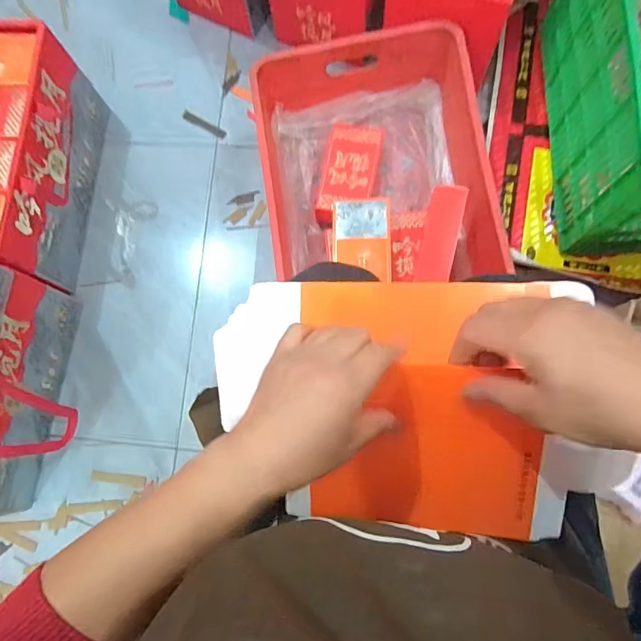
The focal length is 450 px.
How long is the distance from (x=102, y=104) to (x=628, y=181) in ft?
3.22

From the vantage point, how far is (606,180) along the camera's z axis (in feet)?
2.33

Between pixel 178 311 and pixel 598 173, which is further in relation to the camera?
pixel 178 311

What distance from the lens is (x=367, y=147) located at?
855 millimetres

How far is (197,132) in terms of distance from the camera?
97.1 centimetres

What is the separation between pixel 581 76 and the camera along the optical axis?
790 mm

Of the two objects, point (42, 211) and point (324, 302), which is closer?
point (324, 302)

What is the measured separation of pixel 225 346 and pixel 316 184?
586mm

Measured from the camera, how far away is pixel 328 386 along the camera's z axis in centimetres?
26.5

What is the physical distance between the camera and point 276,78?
0.84 meters

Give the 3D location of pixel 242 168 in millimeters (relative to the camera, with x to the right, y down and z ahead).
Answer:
(-160, -300, 938)

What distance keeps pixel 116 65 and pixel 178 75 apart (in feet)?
0.46

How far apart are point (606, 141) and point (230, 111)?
69.1 cm

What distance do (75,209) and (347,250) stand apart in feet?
1.79

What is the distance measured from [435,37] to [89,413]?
915mm

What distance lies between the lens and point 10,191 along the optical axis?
2.405 ft

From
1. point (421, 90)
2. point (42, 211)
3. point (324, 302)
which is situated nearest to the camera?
point (324, 302)

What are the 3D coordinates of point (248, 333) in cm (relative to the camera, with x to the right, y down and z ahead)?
(-6.3, 1.3, 38.5)

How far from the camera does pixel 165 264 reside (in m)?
0.89

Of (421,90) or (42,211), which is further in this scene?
(421,90)

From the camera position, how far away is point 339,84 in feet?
2.89

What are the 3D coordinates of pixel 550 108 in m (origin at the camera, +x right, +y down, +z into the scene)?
(0.426, -0.389, 0.906)

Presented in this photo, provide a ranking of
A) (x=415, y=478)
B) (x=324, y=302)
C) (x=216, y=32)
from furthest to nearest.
(x=216, y=32) > (x=324, y=302) > (x=415, y=478)
